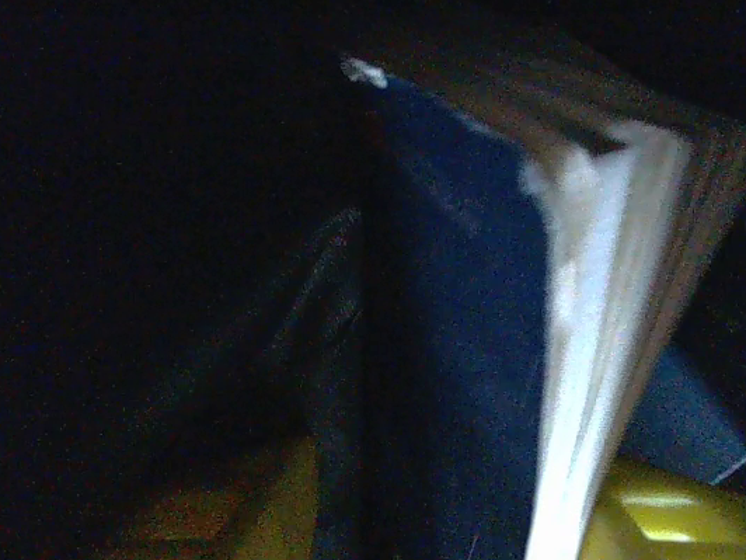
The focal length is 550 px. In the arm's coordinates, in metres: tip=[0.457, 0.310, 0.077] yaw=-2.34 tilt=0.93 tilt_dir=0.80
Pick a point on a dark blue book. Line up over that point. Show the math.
Dark blue book: at (452, 351)
Going straight down, the gripper lands at: (473, 439)
Gap right in the picture ≈ -0.008 m
Gap up in the picture ≈ 0.015 m
Picture right, in the arm's axes = (cos(yaw), sin(yaw)) = (cos(-2.34), sin(-2.34)) = (-0.696, -0.718)
Picture up, in the arm's axes = (-sin(yaw), cos(yaw)) = (0.718, -0.696)
Move = gap right × picture right + gap up × picture up = -0.008 × (-0.696, -0.718) + 0.015 × (0.718, -0.696) = (0.016, -0.005) m
Goal = tip + move = (0.457, 0.310) + (0.016, -0.005) = (0.473, 0.305) m
Length of the move = √(0.016² + (-0.005)²) = 0.017 m
Lined up to begin with (within 0.02 m)? 0.017 < 0.02, so yes
